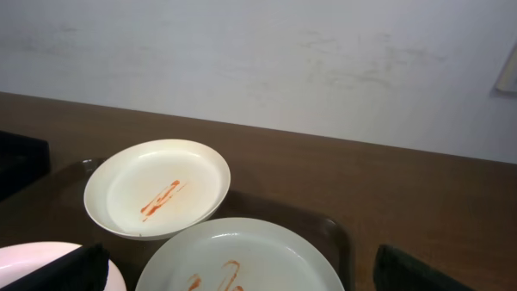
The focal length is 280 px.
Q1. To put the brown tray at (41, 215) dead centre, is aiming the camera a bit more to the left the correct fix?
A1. yes

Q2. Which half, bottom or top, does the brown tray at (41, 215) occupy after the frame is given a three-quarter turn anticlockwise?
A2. top

